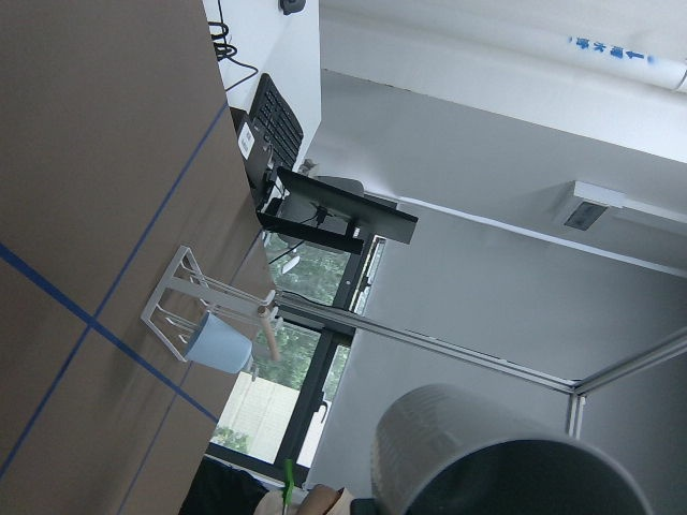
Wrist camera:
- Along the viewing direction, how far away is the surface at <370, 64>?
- 237.6 cm.
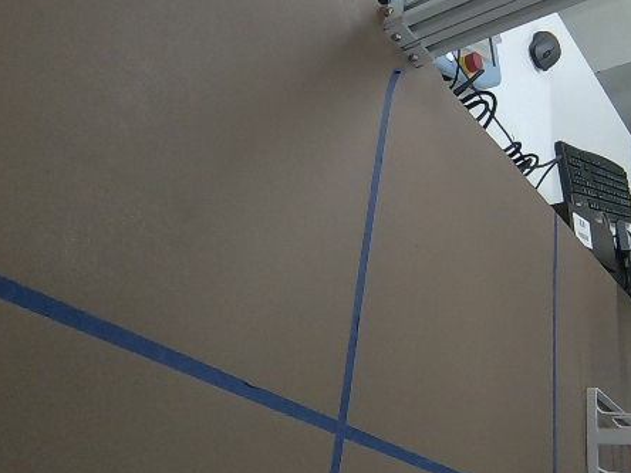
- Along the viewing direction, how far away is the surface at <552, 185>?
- 122.3 cm.
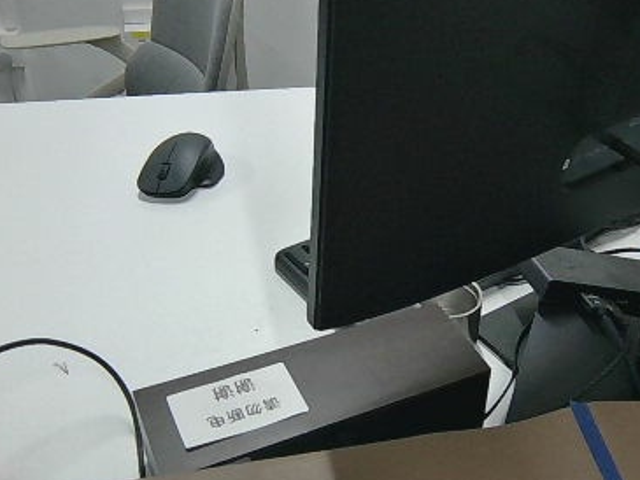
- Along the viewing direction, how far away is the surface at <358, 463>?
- 44.1 cm.
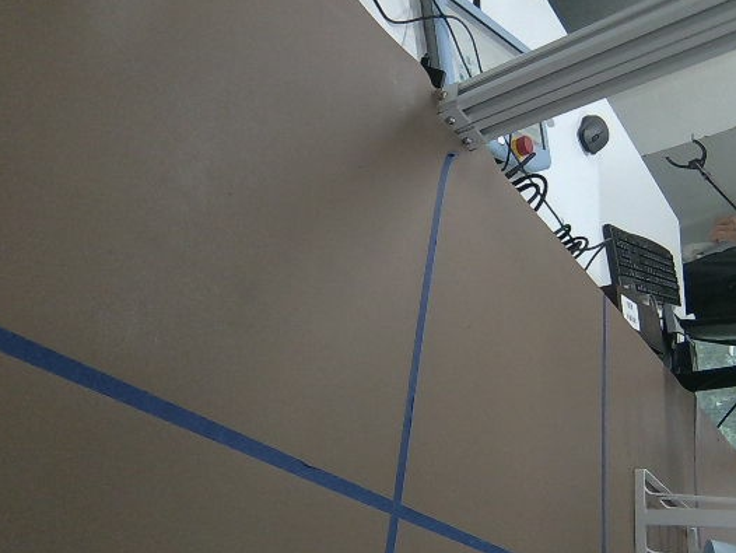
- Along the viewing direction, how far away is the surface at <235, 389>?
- 39.1 cm.
